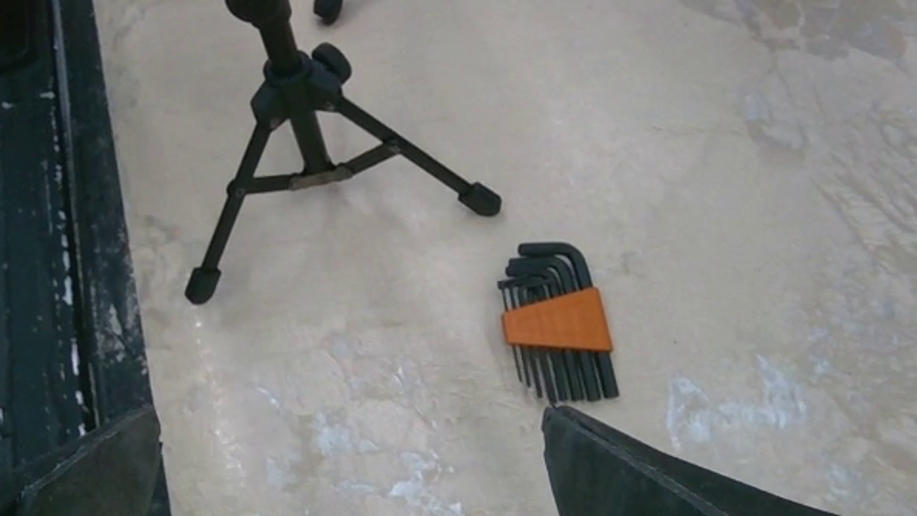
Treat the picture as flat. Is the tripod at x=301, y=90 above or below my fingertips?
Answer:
above
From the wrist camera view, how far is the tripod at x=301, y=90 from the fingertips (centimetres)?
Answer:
18.8cm
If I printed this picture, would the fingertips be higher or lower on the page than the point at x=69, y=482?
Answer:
higher
